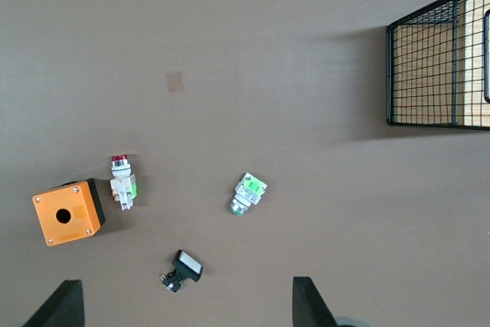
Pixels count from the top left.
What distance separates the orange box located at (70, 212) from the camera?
The orange box located at (70, 212) sits about 51.8 centimetres away.
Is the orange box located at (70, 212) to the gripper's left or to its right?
Looks like left.
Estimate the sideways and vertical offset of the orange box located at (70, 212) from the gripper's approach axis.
To center the orange box located at (70, 212) on the tool axis, the gripper moves 19.9 centimetres to the left and 5.7 centimetres down.
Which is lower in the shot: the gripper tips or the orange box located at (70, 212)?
In the shot, the gripper tips appear lower than the orange box located at (70, 212).
